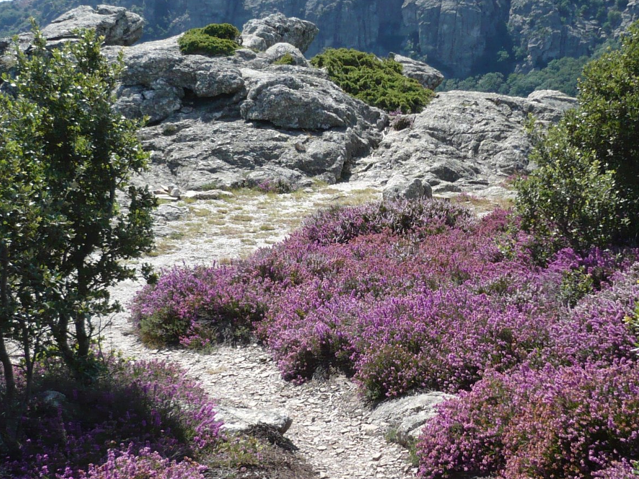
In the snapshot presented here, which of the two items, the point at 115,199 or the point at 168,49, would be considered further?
the point at 168,49

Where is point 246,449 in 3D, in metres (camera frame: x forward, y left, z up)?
(7.40, 0.79, -2.34)

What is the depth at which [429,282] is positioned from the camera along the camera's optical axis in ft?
38.4

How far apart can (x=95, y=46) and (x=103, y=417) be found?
4546 mm

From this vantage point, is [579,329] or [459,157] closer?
[579,329]

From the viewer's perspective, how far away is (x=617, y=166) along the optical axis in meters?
12.0

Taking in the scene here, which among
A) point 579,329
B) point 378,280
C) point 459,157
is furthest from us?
point 459,157

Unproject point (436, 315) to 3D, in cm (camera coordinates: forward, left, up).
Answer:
(971, -178, -115)

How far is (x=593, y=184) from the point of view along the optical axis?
1113cm

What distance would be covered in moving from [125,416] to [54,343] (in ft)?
4.18

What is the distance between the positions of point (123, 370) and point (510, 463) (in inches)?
205

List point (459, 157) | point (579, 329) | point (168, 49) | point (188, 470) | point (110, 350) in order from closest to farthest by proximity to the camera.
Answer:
1. point (188, 470)
2. point (579, 329)
3. point (110, 350)
4. point (459, 157)
5. point (168, 49)

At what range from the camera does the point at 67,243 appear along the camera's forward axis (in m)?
8.17

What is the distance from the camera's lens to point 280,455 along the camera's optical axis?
7.55 meters

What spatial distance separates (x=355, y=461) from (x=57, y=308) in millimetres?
3690

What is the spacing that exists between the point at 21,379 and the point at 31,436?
136 centimetres

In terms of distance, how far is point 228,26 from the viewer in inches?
1475

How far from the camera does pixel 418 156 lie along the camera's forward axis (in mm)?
25407

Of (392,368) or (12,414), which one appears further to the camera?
(392,368)

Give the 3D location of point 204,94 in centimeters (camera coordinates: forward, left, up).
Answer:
(2894, 483, 624)

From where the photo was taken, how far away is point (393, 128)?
30199mm

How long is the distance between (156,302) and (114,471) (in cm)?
676

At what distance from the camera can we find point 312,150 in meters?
26.1
